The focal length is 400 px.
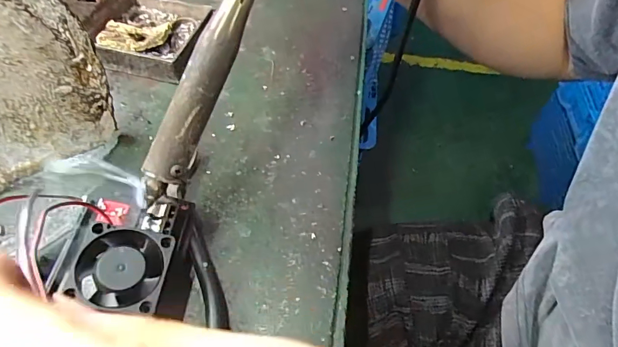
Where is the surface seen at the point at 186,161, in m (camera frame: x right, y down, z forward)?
(-0.061, -0.006, 0.199)

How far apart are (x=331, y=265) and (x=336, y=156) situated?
8.0 cm

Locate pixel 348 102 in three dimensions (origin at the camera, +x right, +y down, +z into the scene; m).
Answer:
(0.030, -0.055, 0.312)

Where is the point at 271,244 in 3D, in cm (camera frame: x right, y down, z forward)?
(-2.2, 4.3, 24.0)

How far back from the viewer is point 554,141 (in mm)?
1085

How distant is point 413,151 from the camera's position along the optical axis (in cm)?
121.7

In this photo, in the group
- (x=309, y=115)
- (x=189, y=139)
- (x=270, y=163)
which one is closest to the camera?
(x=189, y=139)

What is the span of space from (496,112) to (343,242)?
3.568 feet

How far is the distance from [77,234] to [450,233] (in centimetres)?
31.6

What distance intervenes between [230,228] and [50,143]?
0.126 m

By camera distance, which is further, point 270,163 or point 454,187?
point 454,187

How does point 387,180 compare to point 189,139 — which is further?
point 387,180

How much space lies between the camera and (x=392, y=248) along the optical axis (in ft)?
1.236

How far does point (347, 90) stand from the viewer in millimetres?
319

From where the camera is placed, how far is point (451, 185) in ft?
4.008

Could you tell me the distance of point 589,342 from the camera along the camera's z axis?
269 millimetres

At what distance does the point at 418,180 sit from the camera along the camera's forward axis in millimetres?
1231

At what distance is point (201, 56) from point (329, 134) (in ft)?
0.396

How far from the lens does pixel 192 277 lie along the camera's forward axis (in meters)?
0.228

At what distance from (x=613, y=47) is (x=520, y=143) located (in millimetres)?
954

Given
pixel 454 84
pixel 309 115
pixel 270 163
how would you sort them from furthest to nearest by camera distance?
pixel 454 84 > pixel 309 115 > pixel 270 163

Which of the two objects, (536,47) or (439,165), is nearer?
(536,47)

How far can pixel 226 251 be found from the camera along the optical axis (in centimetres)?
23.8
